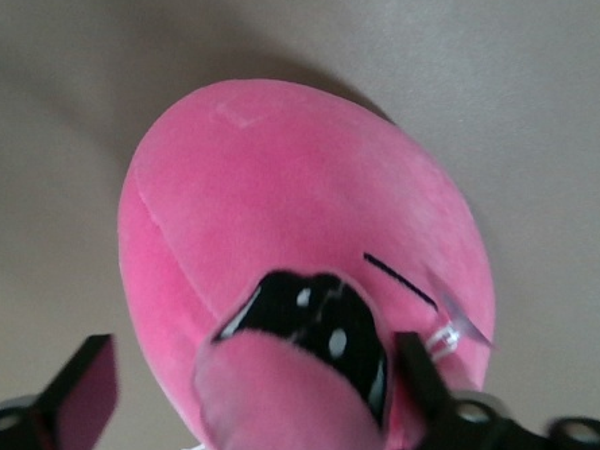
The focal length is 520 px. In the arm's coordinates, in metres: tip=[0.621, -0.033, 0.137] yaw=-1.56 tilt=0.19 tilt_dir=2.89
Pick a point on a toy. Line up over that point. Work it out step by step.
Toy: pixel (293, 235)
Where the gripper would land: (279, 188)
Error right in the image ≈ 0.012 m
Error up in the image ≈ 0.035 m, ignoring height (the point only appears below the landing spot because of the viewpoint)
Image right, in the arm's axes = (cos(yaw), sin(yaw)) = (cos(-1.56), sin(-1.56)) = (0.011, -1.000)
Image up, in the arm's axes = (-sin(yaw), cos(yaw)) = (1.000, 0.011)
Move = error right × image right + error up × image up = 0.012 × (0.011, -1.000) + 0.035 × (1.000, 0.011) = (0.035, -0.012) m
New position = tip + move = (0.621, -0.033) + (0.035, -0.012) = (0.656, -0.045) m
Length of the move = √(0.035² + (-0.012)²) = 0.037 m
Already lined up (within 0.02 m)? 0.037 ≥ 0.02, so no
